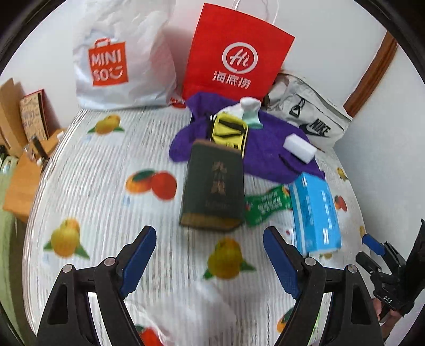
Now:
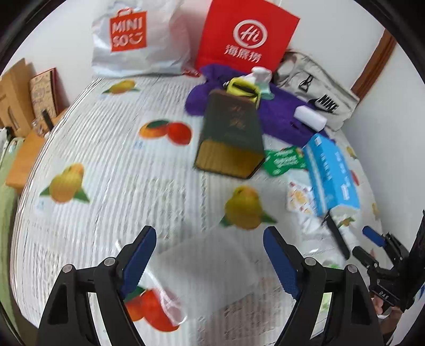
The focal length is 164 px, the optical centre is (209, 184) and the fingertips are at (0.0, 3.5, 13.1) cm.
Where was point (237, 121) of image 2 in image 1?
[219, 183]
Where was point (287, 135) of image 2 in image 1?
[273, 174]
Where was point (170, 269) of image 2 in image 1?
[163, 312]
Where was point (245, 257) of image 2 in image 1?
[225, 302]
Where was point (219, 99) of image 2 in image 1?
[203, 152]
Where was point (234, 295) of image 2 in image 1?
[216, 330]
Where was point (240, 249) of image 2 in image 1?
[221, 296]
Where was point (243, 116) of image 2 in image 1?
[225, 175]
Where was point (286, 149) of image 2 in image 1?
[271, 191]
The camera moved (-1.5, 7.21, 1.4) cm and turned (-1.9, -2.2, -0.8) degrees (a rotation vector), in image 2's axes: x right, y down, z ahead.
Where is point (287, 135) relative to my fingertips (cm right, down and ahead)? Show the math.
Match in image 1: (273, 174)
Lens distortion: too large to triangulate
Depth ~ 28.6 cm
Right of the camera ~ 15.5 cm
Down from the camera ~ -9.7 cm
Offset = (right, down, depth) - fingertips = (15.5, -9.7, 28.6) - (0.0, 3.5, 13.1) = (15.5, -13.2, 15.5) cm
Between the fingers? no
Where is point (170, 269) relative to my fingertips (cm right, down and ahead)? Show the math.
Match in image 1: (163, 312)
Lens distortion: too large to triangulate
Depth ~ 14.9 cm
Right of the camera ~ -4.0 cm
Down from the camera ~ 8.8 cm
Offset = (right, down, depth) - fingertips = (-4.0, 8.8, 14.9) - (0.0, 3.5, 13.1) = (-4.0, 5.3, 1.8) cm
Between the fingers? no
